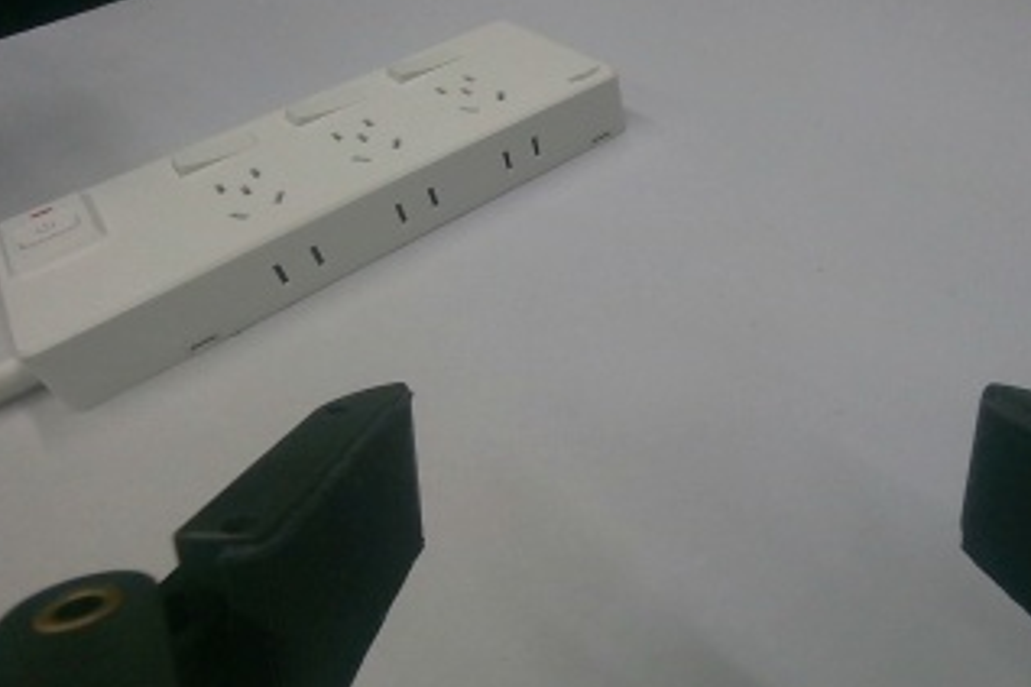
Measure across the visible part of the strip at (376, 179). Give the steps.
Actual span ≈ 21.2 cm
Opposite edges: (10, 328), (617, 82)
Apparent span = √((617 − 10)² + (328 − 82)²) = 655 px
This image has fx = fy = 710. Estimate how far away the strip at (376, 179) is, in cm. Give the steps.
Depth = focal length × actual span ÷ apparent span = 710 × 21.2 ÷ 655 = 23.0 cm
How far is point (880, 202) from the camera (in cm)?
23.3
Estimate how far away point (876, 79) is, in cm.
28.7
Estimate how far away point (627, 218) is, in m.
0.244
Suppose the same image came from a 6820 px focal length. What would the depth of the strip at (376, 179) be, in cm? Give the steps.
Depth = focal length × actual span ÷ apparent span = 6820 × 21.2 ÷ 655 = 220.7 cm
